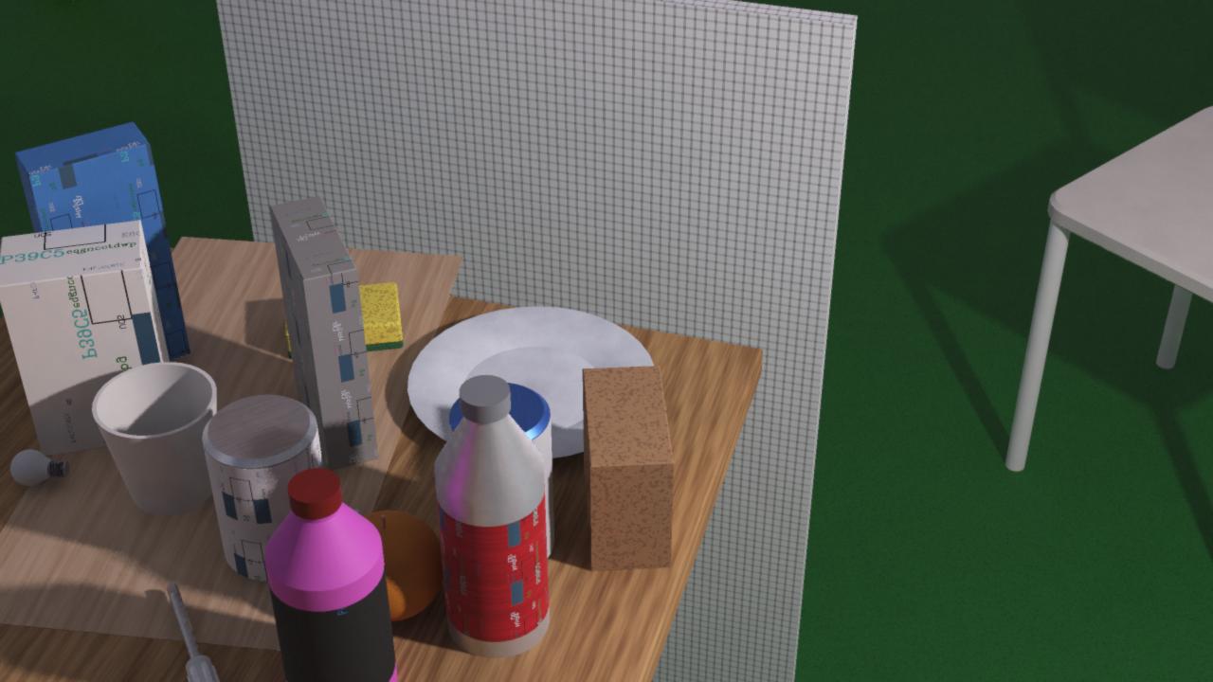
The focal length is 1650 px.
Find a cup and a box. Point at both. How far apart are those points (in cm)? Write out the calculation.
Cup: pixel (155, 409), depth ~ 119.0 cm
Box: pixel (325, 330), depth ~ 113.4 cm
Gap across the image ~ 14.4 cm
Depth gap = 119.0 - 113.4 = 5.6 cm
Distance = sqrt(gap across the image**2 + depth gap**2) = sqrt(14.4**2 + 5.6**2) = 15.5 cm
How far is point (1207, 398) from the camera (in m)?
2.573
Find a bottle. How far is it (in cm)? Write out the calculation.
Pixel: (492, 527)
Opposite edges: (439, 519), (545, 514)
Size in the image = sqrt((545 - 439)**2 + (519 - 514)**2) = 106 px
Real size ~ 6.5 cm
Distance from the camera = focal length * real size / size in the image = 1650 * 6.5 / 106 = 101.2 cm
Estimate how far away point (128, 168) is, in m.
1.206
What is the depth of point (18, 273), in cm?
114.2
